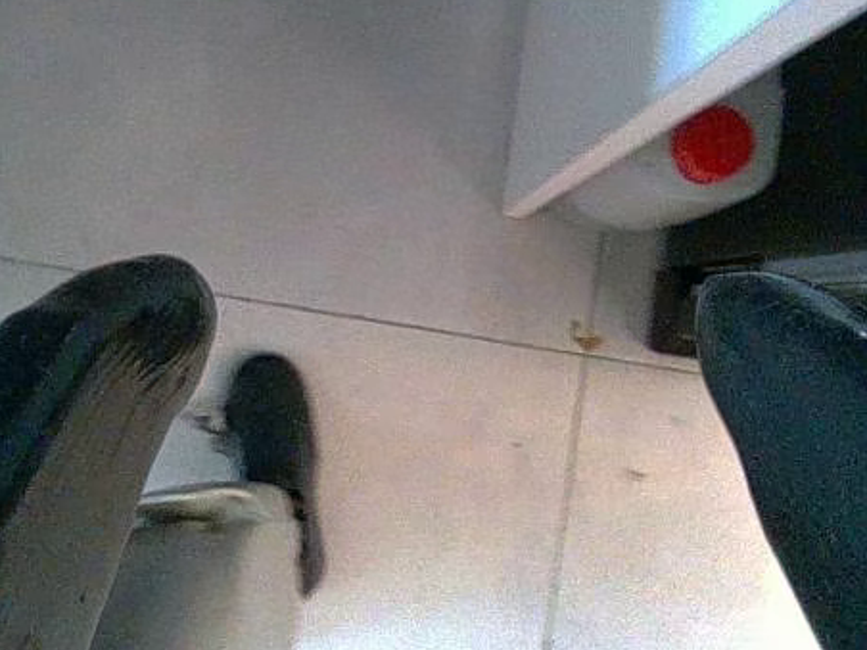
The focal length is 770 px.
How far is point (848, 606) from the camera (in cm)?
7.2
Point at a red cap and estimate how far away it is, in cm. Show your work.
Position in the image: (710, 144)
Opposite edges: (676, 168), (750, 125)
Size in pixels = √((750 − 676)² + (168 − 125)²) = 86 px
True size ≈ 4.9 cm
Depth = focal length × true size / size in pixels = 770 × 4.9 / 86 = 43.9 cm
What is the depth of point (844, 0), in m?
0.16
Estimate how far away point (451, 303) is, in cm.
65.0
